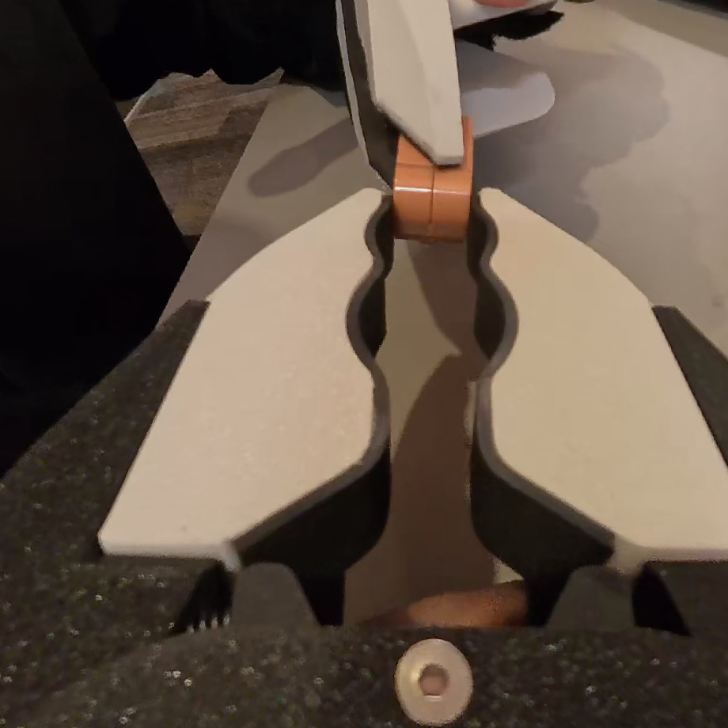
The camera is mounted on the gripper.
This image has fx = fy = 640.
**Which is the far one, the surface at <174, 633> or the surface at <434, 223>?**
surface at <434, 223>

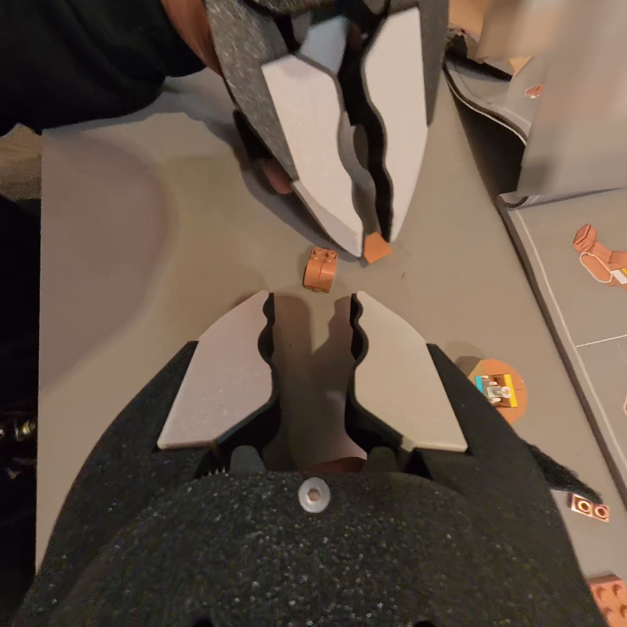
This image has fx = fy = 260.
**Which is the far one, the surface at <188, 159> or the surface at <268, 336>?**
surface at <188, 159>

